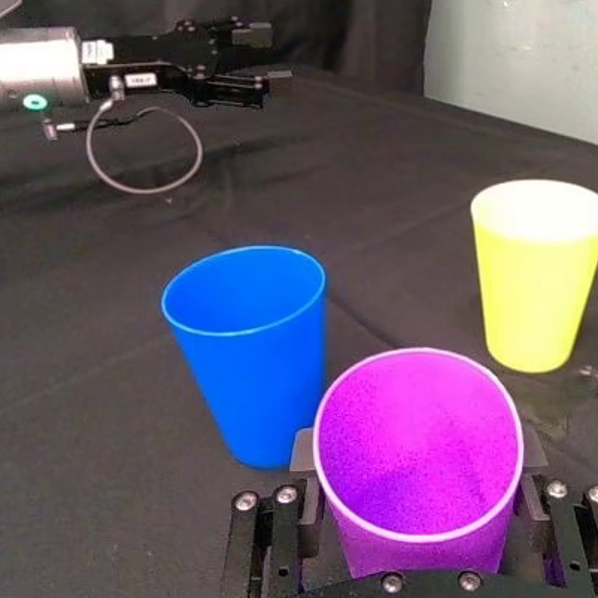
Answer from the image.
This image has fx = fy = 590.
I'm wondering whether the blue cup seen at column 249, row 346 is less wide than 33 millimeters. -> nope
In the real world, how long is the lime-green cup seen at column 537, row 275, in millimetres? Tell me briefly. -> 97 millimeters.
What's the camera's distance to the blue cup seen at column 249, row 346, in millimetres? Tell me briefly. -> Depth: 207 millimeters.
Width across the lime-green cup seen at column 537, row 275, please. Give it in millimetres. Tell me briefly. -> About 52 millimeters across.
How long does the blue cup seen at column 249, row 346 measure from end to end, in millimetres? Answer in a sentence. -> It's 93 millimeters long.
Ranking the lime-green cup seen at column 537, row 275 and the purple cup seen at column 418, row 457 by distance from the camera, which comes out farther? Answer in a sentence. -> The lime-green cup, it's more distant.
